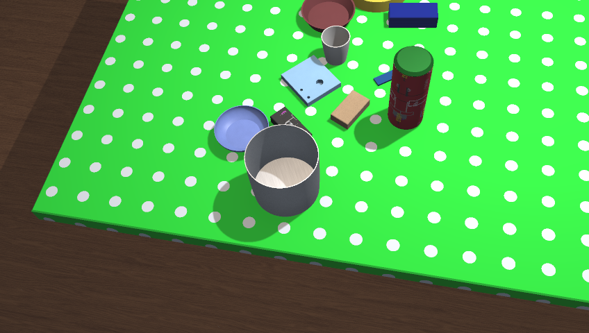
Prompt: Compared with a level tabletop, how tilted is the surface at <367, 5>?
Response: 90 deg

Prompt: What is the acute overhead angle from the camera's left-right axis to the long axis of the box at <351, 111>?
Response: 51 deg

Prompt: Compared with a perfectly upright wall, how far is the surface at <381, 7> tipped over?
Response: 0 deg

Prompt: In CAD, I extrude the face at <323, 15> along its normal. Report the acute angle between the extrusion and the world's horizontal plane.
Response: 90 deg

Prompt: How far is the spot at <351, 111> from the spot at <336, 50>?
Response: 10.3 centimetres

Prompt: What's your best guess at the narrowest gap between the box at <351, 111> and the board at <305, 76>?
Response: 2.6 centimetres

